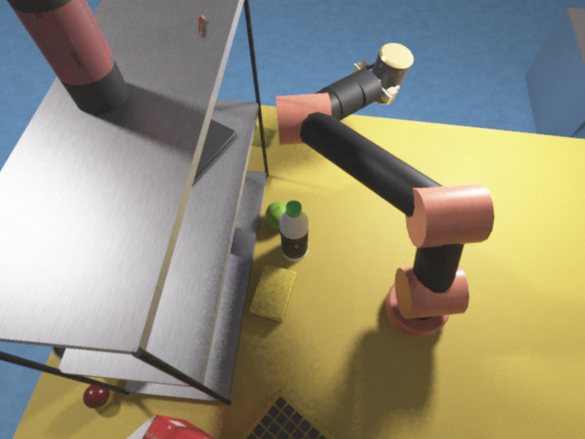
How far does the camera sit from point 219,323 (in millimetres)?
749

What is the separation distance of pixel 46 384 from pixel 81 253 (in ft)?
1.76

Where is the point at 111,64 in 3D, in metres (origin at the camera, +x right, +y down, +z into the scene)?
(-0.190, -0.163, 0.411)

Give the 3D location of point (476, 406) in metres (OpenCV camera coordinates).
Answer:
(0.335, 0.341, 0.680)

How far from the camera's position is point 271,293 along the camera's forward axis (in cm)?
76.7

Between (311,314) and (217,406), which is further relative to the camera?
(311,314)

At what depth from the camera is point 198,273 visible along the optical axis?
0.57 m

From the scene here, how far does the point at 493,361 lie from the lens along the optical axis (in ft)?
2.36

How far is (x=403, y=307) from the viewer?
68.8 centimetres

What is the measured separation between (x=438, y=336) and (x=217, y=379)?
43.3 centimetres

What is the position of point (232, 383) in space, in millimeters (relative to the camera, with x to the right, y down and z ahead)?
(-113, 305, 703)

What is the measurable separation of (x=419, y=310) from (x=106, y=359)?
1.597 feet

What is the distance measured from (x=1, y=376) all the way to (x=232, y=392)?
1222 mm

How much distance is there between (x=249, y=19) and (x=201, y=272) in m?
0.40

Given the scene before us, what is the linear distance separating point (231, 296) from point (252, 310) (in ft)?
0.19

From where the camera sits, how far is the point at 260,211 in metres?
0.90

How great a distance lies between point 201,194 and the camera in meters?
0.64

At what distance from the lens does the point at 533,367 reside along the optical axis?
713 millimetres

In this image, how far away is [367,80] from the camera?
800 millimetres
